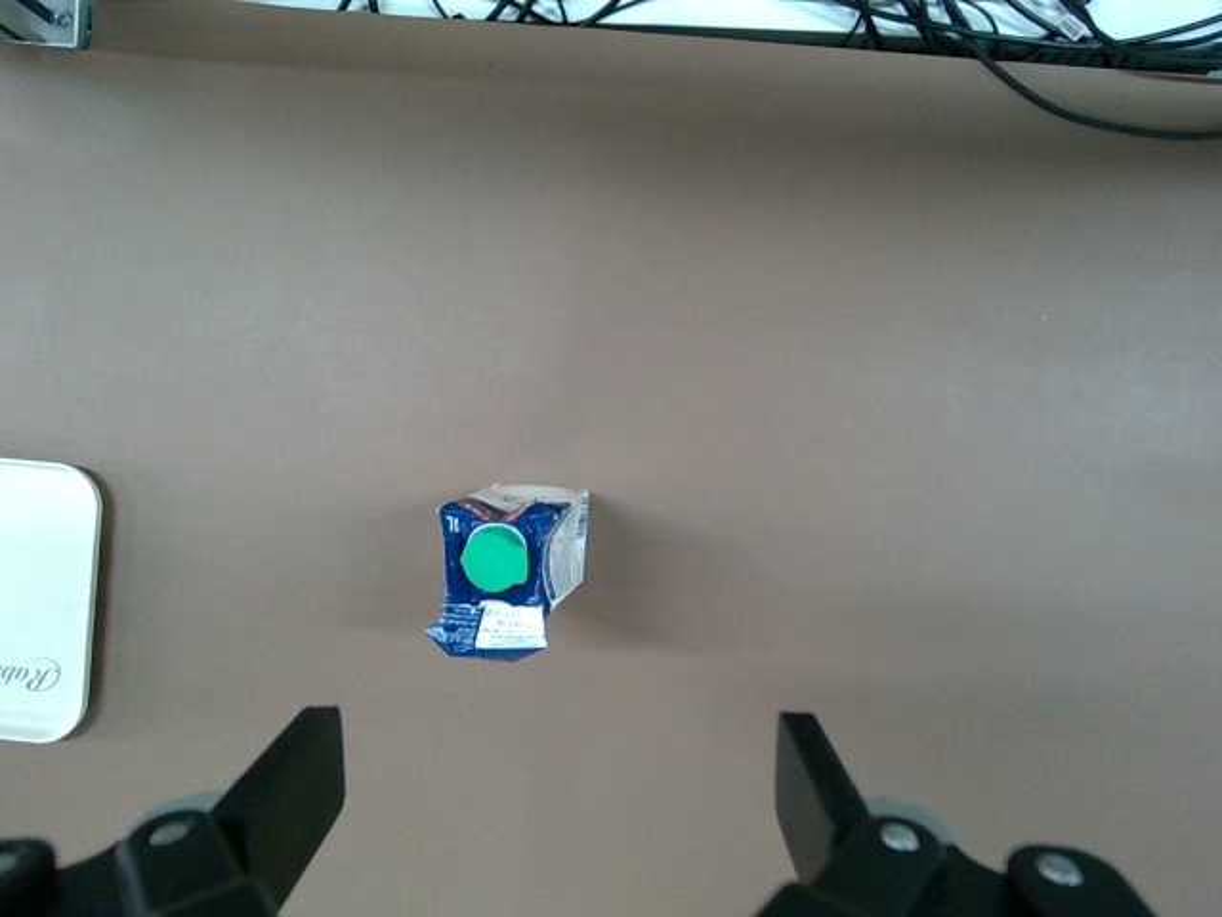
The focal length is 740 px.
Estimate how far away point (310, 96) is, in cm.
56.5
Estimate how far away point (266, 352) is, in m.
0.571
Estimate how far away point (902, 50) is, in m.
0.553
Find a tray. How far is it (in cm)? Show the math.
Pixel: (39, 598)
Opposite edges: (52, 463), (52, 742)
Size in pixels = 742 − 463 = 279 px
Physical size ≈ 21.8 cm
Distance from the camera = focal length × physical size ÷ size in pixels = 740 × 21.8 ÷ 279 = 57.8 cm
